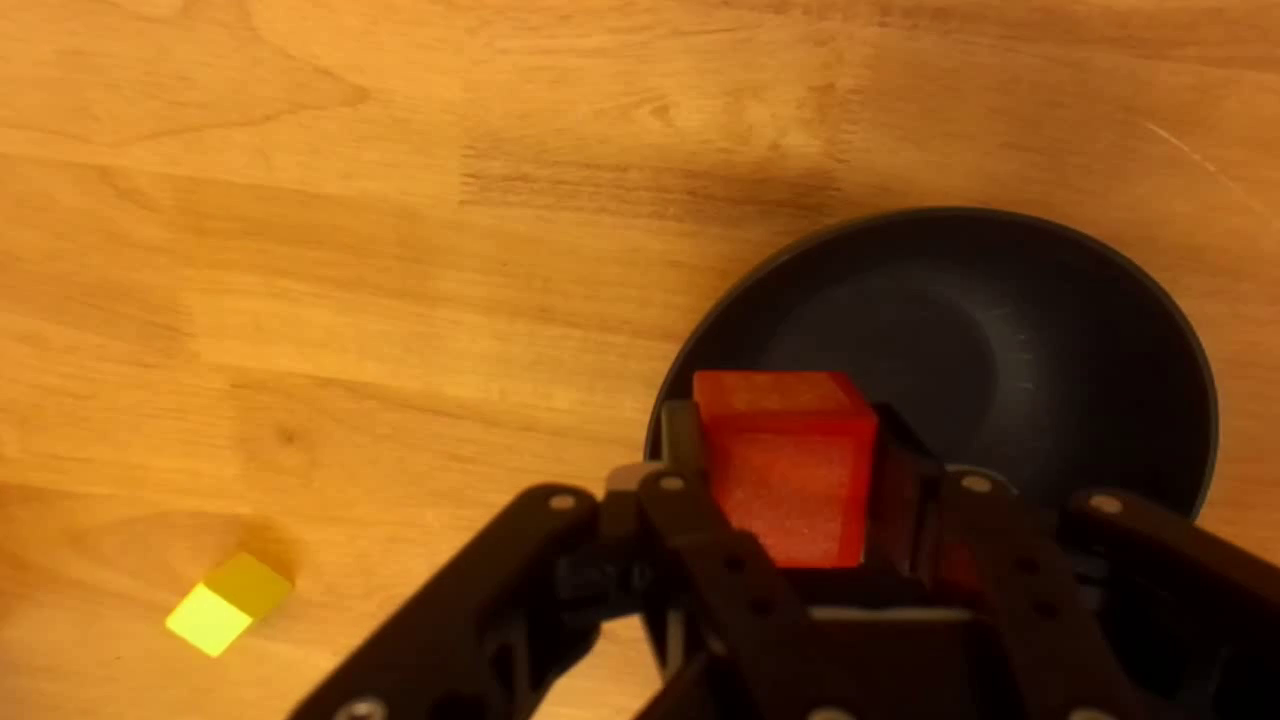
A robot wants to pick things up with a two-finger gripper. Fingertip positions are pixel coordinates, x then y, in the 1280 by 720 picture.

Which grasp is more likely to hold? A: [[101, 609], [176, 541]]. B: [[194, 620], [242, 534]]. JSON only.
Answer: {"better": "B", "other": "misses"}

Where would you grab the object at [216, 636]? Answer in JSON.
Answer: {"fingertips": [[190, 558], [286, 626]]}

